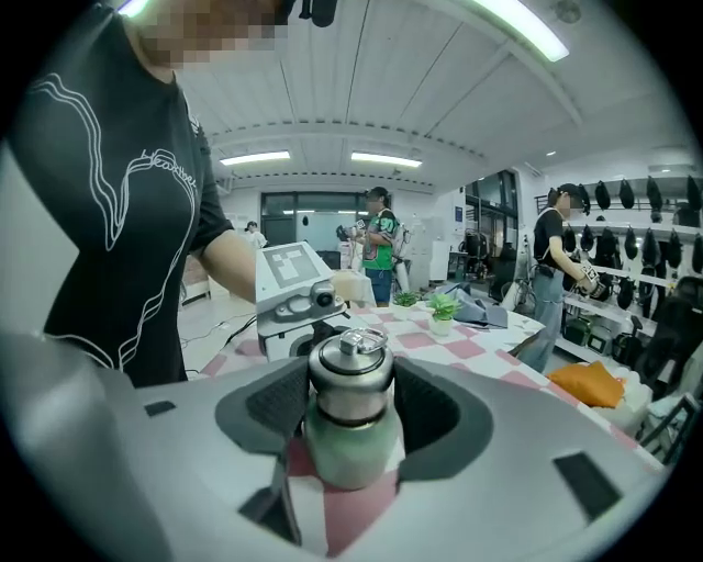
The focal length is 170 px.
Depth estimate for pixel column 374, row 176, please.
A. 618 centimetres
B. 219 centimetres
C. 1037 centimetres
D. 368 centimetres
Answer:
D
Depth estimate for the steel lid @ column 349, row 379, please.
A. 8 centimetres
B. 5 centimetres
C. 12 centimetres
Answer:
A
Depth estimate for pixel column 294, row 232, please.
A. 416 centimetres
B. 904 centimetres
Answer:
A
Depth estimate for pixel column 427, row 175, please.
A. 330 centimetres
B. 177 centimetres
C. 613 centimetres
Answer:
A
